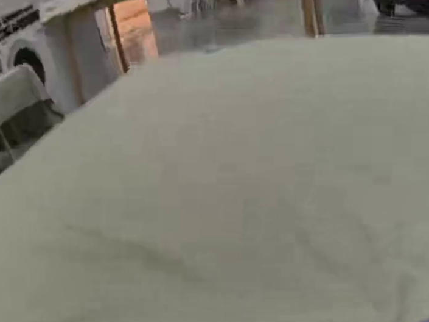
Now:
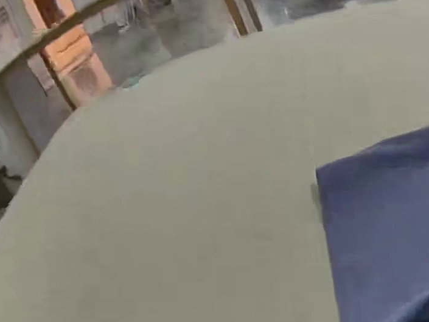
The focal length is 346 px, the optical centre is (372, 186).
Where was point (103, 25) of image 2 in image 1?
[167, 7]
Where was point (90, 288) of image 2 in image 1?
[162, 181]
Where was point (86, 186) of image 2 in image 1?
[163, 111]
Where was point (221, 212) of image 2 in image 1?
[319, 144]
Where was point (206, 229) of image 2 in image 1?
[303, 153]
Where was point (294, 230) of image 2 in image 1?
[391, 165]
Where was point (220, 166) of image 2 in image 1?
[316, 115]
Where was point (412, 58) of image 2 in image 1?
out of view
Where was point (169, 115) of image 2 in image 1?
[258, 75]
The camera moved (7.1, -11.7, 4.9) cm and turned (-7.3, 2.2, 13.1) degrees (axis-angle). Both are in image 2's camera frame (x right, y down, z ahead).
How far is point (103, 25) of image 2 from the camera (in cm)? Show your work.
Same point in image 1: (167, 7)
Lens distortion: too large to triangulate
Depth by eye: about 472.9 cm
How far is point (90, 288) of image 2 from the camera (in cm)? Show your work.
Same point in image 1: (162, 181)
Lens distortion: too large to triangulate
Depth by eye: about 31.9 cm
